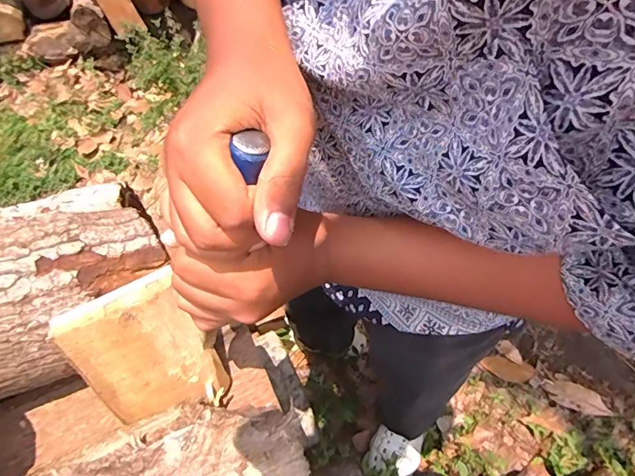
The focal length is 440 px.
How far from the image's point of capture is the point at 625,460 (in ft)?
3.319

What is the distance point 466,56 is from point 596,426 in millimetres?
1200

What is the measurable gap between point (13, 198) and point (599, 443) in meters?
2.026

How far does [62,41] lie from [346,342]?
2.078 meters

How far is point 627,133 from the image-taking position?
0.172 meters

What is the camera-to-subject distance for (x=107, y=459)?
0.316 meters

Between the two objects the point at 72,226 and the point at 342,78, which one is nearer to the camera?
the point at 342,78

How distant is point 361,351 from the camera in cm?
113.6

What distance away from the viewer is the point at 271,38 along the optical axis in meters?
0.240

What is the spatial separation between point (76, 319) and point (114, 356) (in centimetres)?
4.4

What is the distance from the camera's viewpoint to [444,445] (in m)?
1.045

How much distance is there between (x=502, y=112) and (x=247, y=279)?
0.167 metres

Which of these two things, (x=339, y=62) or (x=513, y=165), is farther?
(x=339, y=62)

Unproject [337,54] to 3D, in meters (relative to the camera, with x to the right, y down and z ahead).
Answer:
(0.011, -0.101, 0.243)

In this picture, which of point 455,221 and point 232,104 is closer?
point 232,104

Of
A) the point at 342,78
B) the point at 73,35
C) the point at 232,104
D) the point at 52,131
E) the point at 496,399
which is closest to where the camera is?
the point at 232,104

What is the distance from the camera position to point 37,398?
421mm

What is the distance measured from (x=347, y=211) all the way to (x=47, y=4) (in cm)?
263.5

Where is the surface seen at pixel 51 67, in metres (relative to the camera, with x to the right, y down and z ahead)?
(-1.292, -0.830, 2.133)

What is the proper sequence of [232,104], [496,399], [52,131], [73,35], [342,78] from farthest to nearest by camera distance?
[73,35], [52,131], [496,399], [342,78], [232,104]

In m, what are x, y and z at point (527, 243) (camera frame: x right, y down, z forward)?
(0.103, 0.003, 0.216)

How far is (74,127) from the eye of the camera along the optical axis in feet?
6.262

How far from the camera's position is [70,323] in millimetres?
325
